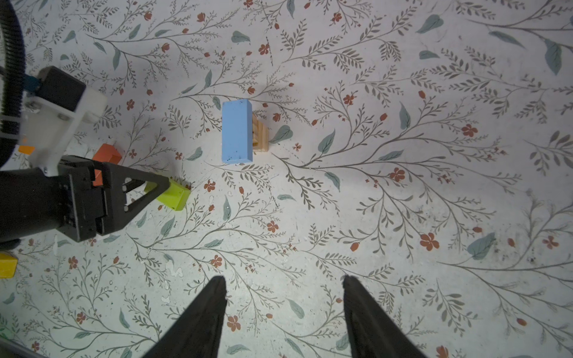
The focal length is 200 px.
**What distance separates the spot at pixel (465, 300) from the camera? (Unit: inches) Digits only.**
8.2

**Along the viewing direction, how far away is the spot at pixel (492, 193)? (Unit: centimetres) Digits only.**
21.6

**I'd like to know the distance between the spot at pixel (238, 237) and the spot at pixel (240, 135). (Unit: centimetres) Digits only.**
13.2

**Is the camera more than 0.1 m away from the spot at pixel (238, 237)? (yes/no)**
Yes

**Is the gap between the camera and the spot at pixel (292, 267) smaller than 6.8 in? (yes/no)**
No

